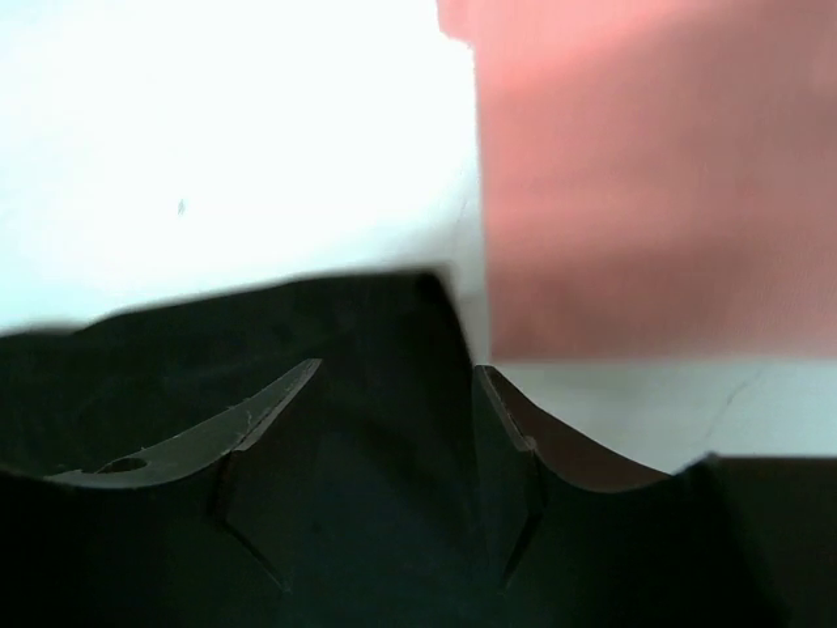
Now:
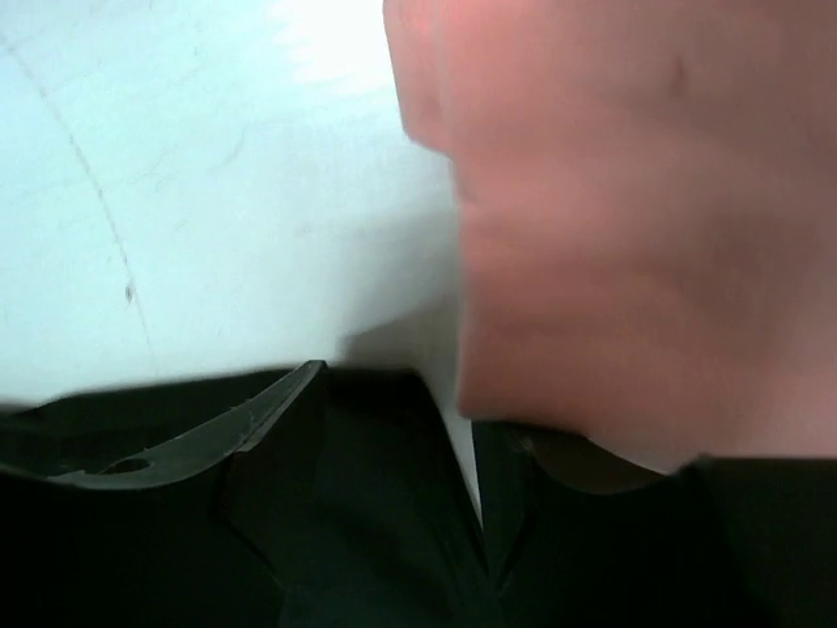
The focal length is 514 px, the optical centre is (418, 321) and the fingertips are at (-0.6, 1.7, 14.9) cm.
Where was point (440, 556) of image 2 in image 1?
[453, 461]
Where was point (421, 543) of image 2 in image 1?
[437, 448]
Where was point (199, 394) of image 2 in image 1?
[242, 307]
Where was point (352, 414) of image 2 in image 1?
[380, 316]
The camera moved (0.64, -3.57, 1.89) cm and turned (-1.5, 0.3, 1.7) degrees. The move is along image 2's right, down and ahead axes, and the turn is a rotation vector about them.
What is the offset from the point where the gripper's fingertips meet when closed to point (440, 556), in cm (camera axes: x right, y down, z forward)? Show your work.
In image 1: (453, 461)
Lens distortion: small
Without the rotation = (453, 461) rotated by (1.5, -0.3, -1.7) degrees = (454, 446)
Parallax in y = 446 - 556 = -110 px
Pixels from centre = 446 - 321 = 125 px
Depth = (focal length * move down - pixels from centre * move ahead) / parallax = (514 * (-3.57) - 125 * 1.89) / (-110) = (-1834.98 - 236.25) / (-110) = -2071.23 / (-110) = 18.8 cm
Right of the camera = (x - centre x) * depth / focal length = (440 - 418) * 18.8 / 514 = 0.8 cm
Down from the camera = (y - centre y) * depth / focal length = (556 - 321) * 18.8 / 514 = 8.6 cm
From the fingertips = (right, down, depth) - fingertips = (0.8, 8.6, 18.8) - (-0.6, 1.7, 14.9) = (1.4, 6.9, 3.9) cm
Between the fingers? no
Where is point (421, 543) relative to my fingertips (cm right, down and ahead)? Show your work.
In image 1: (437, 448)
Lens distortion: small
Without the rotation = (437, 448) rotated by (1.5, -0.3, -1.7) degrees = (438, 433)
Parallax in y = 433 - 543 = -110 px
Pixels from centre = 433 - 321 = 112 px
Depth = (focal length * move down - pixels from centre * move ahead) / parallax = (514 * (-3.57) - 112 * 1.89) / (-110) = (-1834.98 - 211.68) / (-110) = -2046.66 / (-110) = 18.6 cm
Right of the camera = (x - centre x) * depth / focal length = (421 - 418) * 18.6 / 514 = 0.1 cm
Down from the camera = (y - centre y) * depth / focal length = (543 - 321) * 18.6 / 514 = 8.0 cm
From the fingertips = (right, down, depth) - fingertips = (0.1, 8.0, 18.6) - (-0.6, 1.7, 14.9) = (0.7, 6.3, 3.7) cm
Between the fingers? no
